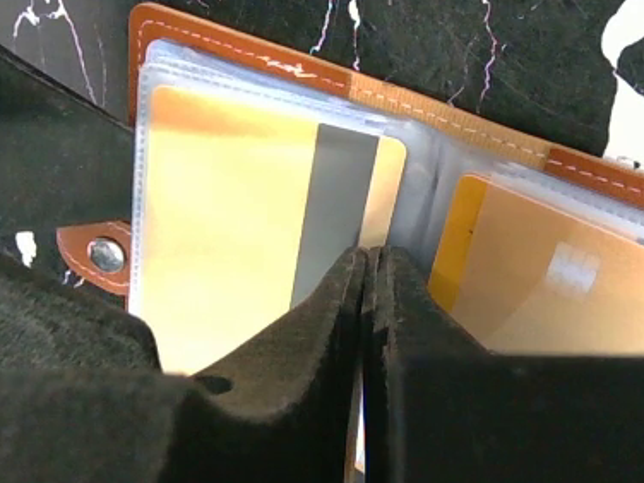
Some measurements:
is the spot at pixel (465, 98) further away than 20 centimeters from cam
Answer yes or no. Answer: no
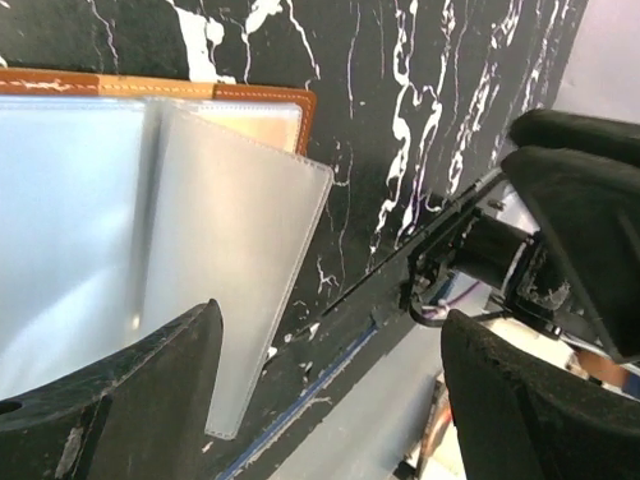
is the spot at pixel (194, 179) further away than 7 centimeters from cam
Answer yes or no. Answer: yes
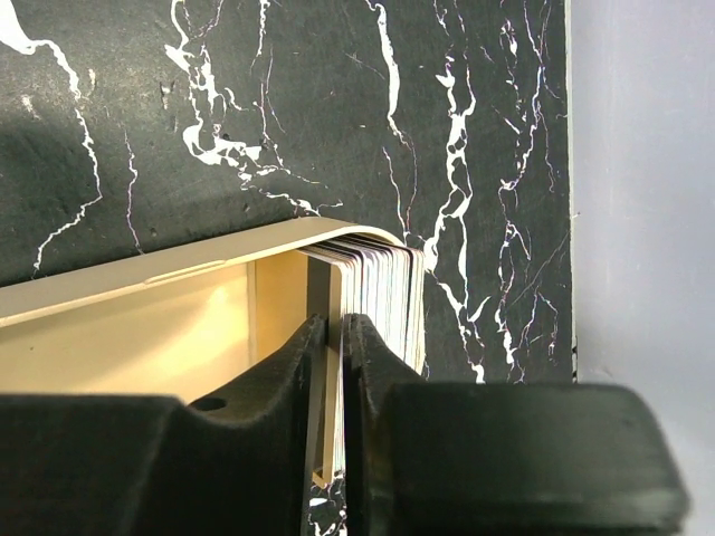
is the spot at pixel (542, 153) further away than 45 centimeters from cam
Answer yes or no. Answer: no
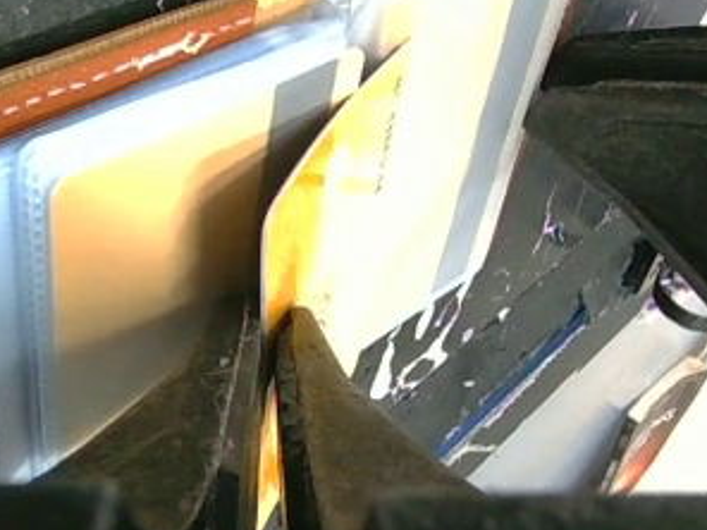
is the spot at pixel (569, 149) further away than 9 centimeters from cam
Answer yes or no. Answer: yes
